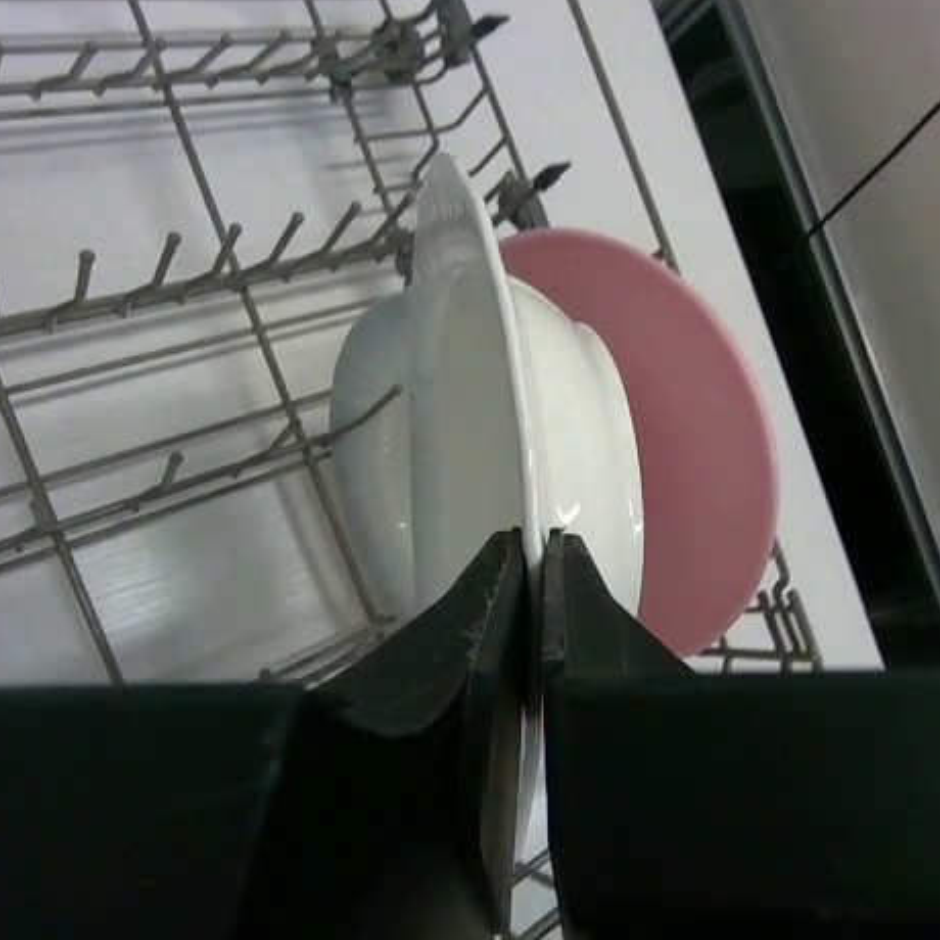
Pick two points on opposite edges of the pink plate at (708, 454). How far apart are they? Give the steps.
Actual size ≈ 15.9 cm
Edges: (597, 235), (739, 613)
Size in the image = √((739 - 597)² + (613 - 235)²) = 404 px
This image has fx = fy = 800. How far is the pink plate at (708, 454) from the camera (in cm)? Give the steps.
Distance from the camera = focal length × actual size / size in the image = 800 × 15.9 / 404 = 31.5 cm
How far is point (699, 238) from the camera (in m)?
0.606
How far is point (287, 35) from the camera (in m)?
0.430
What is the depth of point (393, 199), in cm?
47.2
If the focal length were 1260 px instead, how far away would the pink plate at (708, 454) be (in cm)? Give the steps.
Distance from the camera = focal length × actual size / size in the image = 1260 × 15.9 / 404 = 49.6 cm
